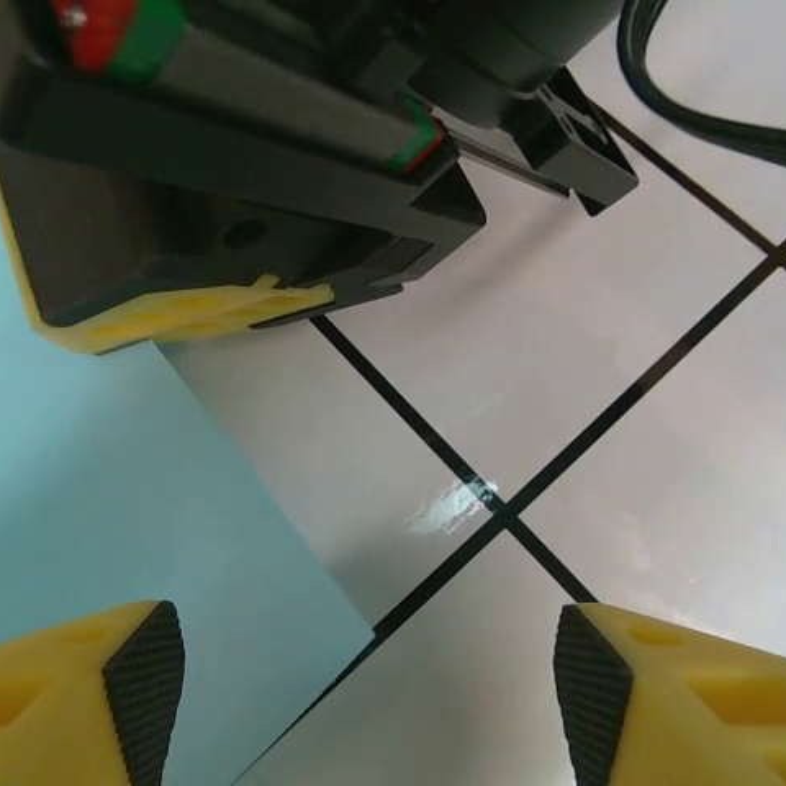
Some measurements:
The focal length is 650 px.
Input: Gripper aimed at the blue sheet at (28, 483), within 4 centimeters? True or false?
Output: false
Input: With 4 centimeters more along my pointing direction, would I still be short of the blue sheet? True or false?
Output: true
